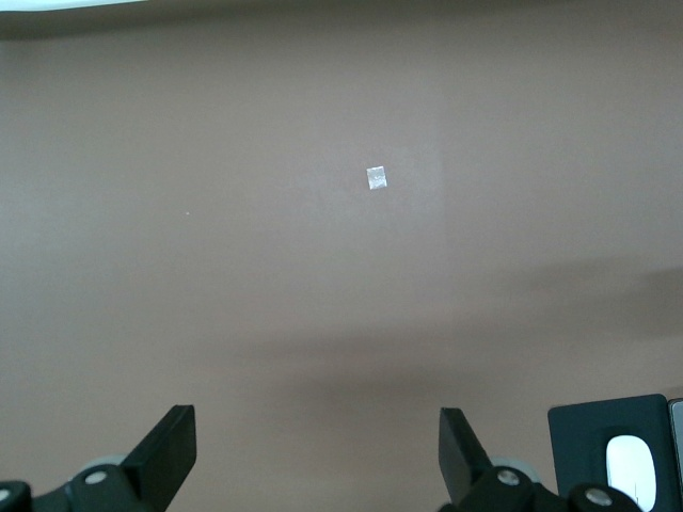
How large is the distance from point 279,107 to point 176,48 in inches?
6.78

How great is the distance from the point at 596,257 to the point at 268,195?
46.6cm

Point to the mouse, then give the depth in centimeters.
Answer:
(630,469), 56.7 centimeters

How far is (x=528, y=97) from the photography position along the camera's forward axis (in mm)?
563

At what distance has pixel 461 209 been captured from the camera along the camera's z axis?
22.71 inches

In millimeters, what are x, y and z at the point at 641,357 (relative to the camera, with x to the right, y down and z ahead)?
(413, 135, 569)

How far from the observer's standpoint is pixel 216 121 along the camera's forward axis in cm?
59.2

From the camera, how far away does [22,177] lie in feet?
2.015

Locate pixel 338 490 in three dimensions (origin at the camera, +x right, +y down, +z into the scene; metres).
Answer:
(-0.009, 0.337, 0.603)

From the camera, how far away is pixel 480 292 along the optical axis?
58.0cm

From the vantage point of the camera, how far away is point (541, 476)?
58.4cm

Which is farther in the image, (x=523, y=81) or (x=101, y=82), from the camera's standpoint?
(x=101, y=82)

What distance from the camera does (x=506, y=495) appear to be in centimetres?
9.7

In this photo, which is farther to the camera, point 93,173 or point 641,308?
point 93,173

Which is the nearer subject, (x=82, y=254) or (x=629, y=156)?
(x=629, y=156)

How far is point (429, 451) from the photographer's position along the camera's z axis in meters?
0.593

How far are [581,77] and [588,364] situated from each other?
15.56 inches

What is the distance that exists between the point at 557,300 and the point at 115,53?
28.49 inches
